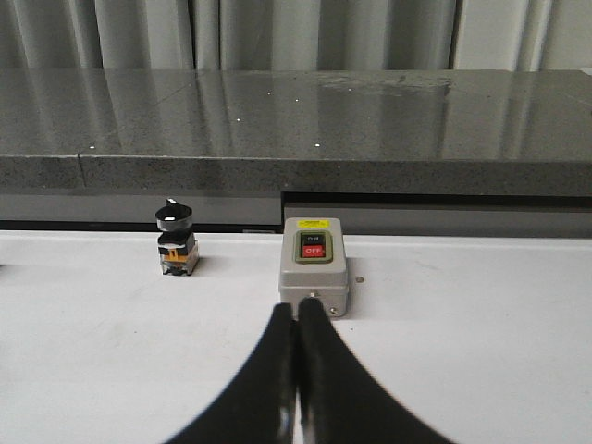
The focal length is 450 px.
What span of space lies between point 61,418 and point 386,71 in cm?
90.7

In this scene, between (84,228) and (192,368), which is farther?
(84,228)

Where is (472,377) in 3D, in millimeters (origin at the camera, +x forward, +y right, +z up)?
(338, 132, -123)

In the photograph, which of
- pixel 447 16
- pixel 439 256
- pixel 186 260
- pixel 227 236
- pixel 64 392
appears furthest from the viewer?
pixel 447 16

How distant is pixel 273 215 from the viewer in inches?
21.19

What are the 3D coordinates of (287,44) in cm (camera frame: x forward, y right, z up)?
(109.4, -1.4, 39.8)

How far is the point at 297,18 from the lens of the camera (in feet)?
3.468

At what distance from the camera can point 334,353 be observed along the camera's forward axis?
0.085 metres

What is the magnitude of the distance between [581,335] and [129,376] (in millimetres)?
362

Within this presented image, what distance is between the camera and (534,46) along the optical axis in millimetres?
1000

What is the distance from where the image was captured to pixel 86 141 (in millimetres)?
551

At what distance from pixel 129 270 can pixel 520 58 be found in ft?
3.133

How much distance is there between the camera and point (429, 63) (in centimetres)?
106.9

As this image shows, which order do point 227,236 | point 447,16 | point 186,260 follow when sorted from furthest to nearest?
point 447,16, point 227,236, point 186,260

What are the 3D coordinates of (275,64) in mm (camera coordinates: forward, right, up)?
(1124, -44, 362)

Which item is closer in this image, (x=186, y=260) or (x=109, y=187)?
(x=186, y=260)

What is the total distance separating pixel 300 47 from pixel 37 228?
735 mm

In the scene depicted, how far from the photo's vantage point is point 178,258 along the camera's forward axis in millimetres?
451

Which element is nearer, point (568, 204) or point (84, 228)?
point (568, 204)

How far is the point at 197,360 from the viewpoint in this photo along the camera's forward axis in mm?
358

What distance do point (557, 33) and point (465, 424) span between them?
980mm

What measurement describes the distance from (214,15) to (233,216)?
0.665m

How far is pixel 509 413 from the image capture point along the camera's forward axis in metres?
0.309
